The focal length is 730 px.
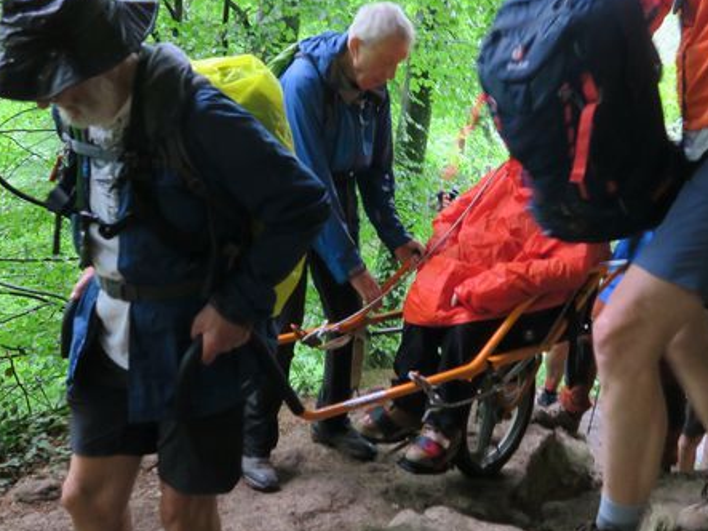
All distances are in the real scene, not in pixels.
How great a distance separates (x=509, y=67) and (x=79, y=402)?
5.43 feet

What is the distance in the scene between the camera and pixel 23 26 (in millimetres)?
1826

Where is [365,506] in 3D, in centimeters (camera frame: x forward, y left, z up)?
(383, -6, -124)

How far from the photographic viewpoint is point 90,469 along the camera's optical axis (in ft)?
7.62

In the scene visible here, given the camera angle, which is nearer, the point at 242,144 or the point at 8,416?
the point at 242,144

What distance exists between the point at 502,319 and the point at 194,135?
2.21 meters

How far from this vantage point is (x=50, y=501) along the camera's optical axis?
4.14 m

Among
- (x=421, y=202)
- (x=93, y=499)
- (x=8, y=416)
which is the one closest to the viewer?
(x=93, y=499)

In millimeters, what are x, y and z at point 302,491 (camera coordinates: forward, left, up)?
(3876, 269, -1184)

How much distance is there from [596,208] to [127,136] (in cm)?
134

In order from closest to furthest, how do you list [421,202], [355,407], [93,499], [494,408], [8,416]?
[93,499], [355,407], [494,408], [8,416], [421,202]

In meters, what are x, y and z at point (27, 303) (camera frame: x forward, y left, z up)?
(7.00, 3.15, -0.36)

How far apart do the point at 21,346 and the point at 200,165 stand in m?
5.00

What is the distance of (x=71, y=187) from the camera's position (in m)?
2.29

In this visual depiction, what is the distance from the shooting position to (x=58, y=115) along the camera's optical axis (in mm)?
2216

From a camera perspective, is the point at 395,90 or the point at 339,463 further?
the point at 395,90

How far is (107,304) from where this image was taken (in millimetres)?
2228

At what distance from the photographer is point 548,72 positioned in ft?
6.08

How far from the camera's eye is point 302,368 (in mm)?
8604

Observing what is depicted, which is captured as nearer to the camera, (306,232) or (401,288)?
(306,232)

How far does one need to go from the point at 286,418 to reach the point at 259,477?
1.01m

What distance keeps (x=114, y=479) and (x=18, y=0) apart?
147cm

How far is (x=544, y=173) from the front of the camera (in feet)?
6.57
